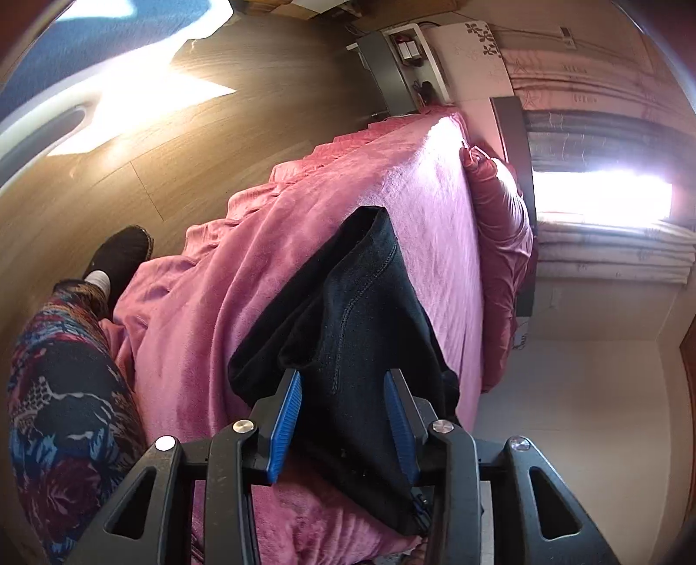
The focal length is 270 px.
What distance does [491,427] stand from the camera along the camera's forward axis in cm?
191.5

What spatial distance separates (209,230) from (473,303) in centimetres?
85.7

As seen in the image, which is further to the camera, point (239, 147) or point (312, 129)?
point (312, 129)

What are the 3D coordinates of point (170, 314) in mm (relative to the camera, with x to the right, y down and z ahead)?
(-147, 10, 194)

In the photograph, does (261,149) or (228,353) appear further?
(261,149)

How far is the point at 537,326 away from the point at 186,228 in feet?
9.875

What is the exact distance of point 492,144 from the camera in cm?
128.8

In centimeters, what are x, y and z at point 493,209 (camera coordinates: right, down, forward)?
(63.3, -39.6, 95.8)

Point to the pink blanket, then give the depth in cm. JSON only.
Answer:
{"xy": [244, 278], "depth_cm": 19.3}

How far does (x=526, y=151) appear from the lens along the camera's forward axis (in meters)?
1.216

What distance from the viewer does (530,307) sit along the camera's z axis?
2.044 meters

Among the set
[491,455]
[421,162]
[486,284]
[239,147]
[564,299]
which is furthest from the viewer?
[564,299]

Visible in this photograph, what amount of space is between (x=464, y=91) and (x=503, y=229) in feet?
3.193

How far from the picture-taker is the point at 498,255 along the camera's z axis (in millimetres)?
1091

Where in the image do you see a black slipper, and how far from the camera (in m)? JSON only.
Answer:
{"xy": [126, 257], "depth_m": 0.346}

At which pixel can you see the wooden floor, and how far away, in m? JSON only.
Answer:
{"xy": [196, 144], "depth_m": 0.492}

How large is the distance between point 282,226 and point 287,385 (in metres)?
0.195

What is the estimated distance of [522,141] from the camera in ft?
3.881

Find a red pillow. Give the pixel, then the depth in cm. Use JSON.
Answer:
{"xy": [500, 261], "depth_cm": 110.9}

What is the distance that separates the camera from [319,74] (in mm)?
839

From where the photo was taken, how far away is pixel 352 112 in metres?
1.039
